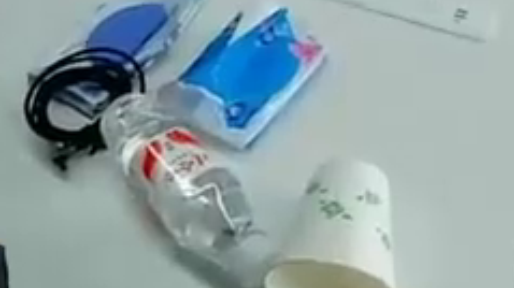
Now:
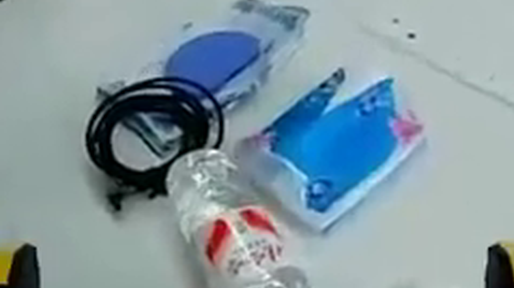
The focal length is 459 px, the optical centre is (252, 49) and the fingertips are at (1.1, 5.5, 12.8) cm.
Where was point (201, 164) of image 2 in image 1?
[127, 107]
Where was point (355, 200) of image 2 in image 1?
[271, 115]
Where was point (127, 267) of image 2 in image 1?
[79, 215]
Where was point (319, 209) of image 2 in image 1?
[239, 126]
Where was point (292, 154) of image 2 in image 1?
[205, 83]
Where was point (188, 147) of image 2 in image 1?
[114, 98]
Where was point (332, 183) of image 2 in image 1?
[246, 103]
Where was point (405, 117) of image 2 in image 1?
[304, 41]
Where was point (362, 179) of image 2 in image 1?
[273, 95]
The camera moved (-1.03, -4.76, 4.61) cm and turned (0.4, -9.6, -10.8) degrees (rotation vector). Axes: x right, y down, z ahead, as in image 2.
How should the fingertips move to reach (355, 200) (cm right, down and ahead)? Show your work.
Match in image 1: (271, 115)
Lens distortion: too large to triangulate
Depth ≈ 32.1 cm
Right of the camera ≈ 7.7 cm
Down from the camera ≈ 11.3 cm
Offset = (right, down, depth) − fingertips = (7.7, 11.3, 32.1) − (1.1, 5.5, 12.8) = (6.6, 5.8, 19.3) cm
Between the fingers? no
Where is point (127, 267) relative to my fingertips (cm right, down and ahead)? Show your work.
Match in image 1: (79, 215)
Lens distortion: too large to triangulate
Depth ≈ 29.7 cm
Right of the camera ≈ -9.0 cm
Down from the camera ≈ 15.9 cm
Offset = (right, down, depth) − fingertips = (-9.0, 15.9, 29.7) − (1.1, 5.5, 12.8) = (-10.1, 10.4, 16.9) cm
Between the fingers? no
